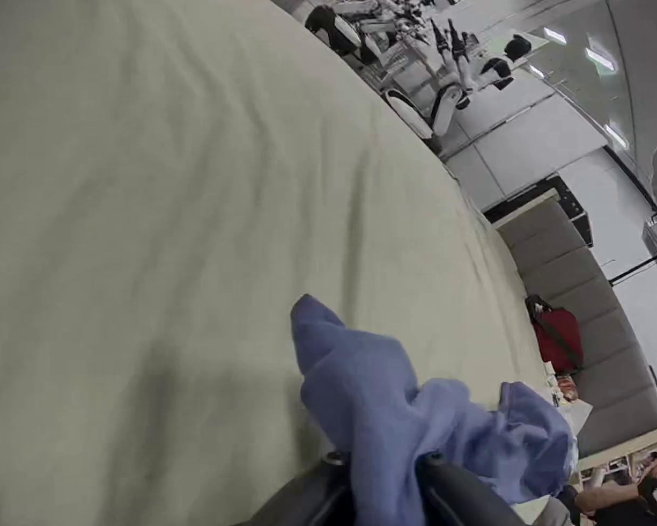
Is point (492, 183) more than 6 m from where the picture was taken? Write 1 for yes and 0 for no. 0
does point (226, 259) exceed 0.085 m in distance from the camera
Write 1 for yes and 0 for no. 1
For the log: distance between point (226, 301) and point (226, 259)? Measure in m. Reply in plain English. The 3D distance between point (226, 301) and point (226, 259) comes to 0.03 m.
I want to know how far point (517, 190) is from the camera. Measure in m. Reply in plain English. Point (517, 190) is at a depth of 2.50 m.
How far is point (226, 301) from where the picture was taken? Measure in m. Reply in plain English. From the lens, point (226, 301) is about 0.16 m away.
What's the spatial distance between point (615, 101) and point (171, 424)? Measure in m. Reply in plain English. distance from point (615, 101) to point (171, 424) is roughly 9.59 m
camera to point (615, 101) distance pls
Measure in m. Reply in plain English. In this image, the depth of point (615, 101) is roughly 4.72 m.
